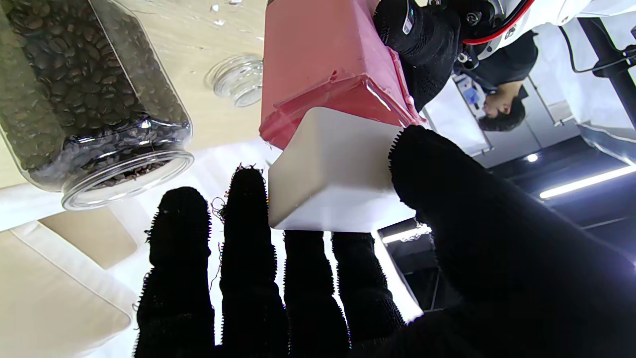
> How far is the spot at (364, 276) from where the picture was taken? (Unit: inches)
4.7
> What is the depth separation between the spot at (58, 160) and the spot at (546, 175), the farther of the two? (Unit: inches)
134.9
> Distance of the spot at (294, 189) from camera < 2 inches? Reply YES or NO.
NO.
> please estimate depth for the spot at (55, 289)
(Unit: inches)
15.1
